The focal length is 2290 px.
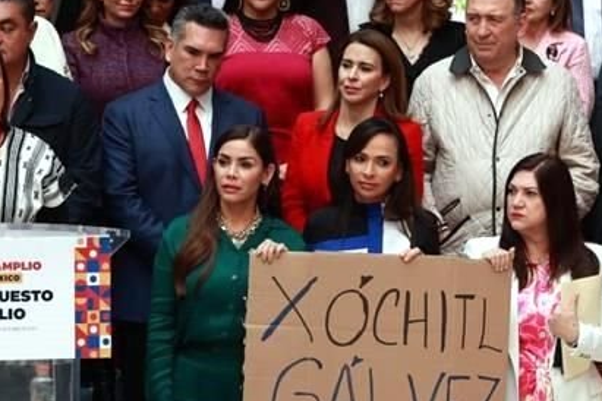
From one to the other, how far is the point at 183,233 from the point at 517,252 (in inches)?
41.7

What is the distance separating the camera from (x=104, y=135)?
7764mm

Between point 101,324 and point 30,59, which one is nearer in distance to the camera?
point 101,324

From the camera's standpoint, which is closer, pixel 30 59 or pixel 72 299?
pixel 72 299

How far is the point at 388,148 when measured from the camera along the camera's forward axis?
7.26 m

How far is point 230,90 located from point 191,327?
1362 mm

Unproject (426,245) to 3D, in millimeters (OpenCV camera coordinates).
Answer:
(404, 144, 7335)

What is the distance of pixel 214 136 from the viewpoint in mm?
7688

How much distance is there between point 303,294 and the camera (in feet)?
23.0

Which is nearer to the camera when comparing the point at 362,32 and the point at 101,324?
the point at 101,324

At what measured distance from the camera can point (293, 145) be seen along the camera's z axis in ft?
25.5

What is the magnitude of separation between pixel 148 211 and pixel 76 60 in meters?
0.87

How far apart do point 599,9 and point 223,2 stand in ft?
4.87

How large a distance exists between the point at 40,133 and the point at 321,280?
1208mm

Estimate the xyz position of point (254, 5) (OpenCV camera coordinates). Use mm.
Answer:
(-168, -702, 8220)

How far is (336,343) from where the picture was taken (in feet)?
23.1

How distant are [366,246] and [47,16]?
7.76 feet

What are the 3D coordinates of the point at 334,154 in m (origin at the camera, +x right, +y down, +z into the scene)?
(0.11, -0.15, 7.60)

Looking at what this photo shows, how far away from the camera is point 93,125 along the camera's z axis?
7742mm

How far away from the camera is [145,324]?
25.2ft

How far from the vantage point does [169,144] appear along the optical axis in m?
7.68
